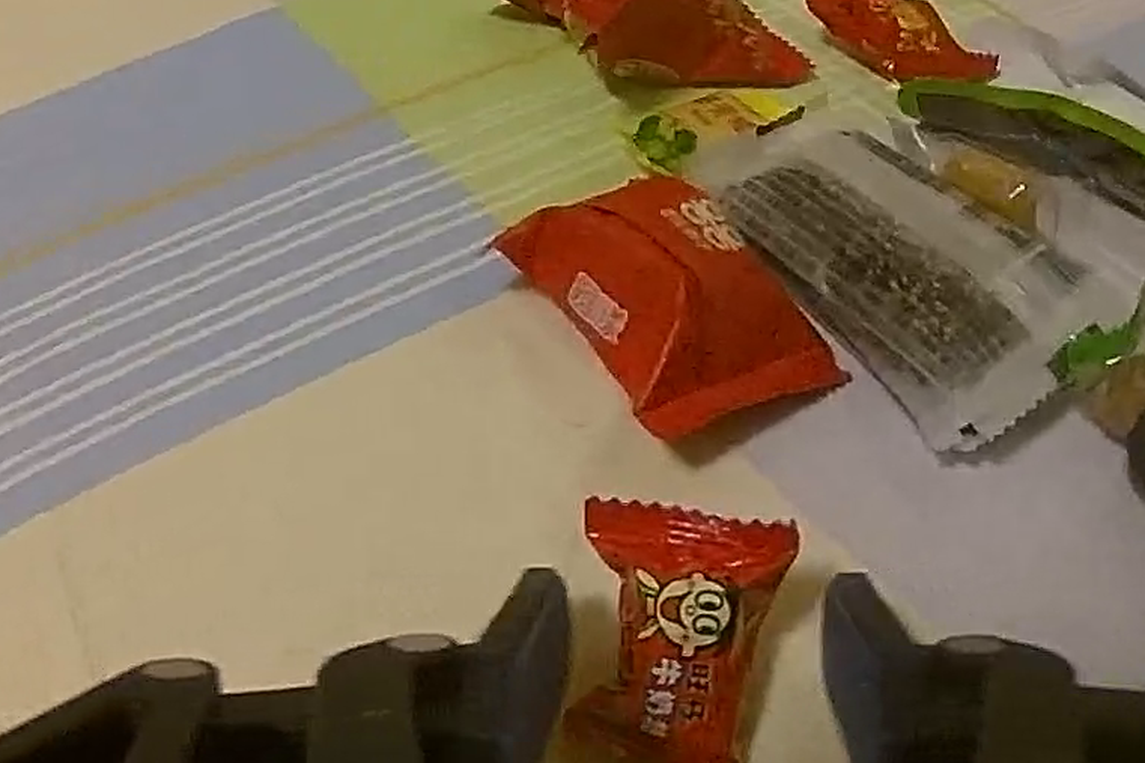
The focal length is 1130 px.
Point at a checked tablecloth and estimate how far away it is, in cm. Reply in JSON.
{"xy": [54, 214], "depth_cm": 24.5}
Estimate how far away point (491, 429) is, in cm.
20.7
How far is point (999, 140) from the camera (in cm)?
26.6
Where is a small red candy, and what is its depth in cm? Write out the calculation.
Pixel: (679, 643)
Opposite edges: (639, 753), (696, 511)
Span in the image = sqrt((696 - 639)^2 + (753 - 511)^2) = 249 px
Physical span: about 3.7 cm
Distance from the camera = focal length * physical span / span in the image = 1130 * 3.7 / 249 = 16.8 cm
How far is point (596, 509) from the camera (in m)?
0.168
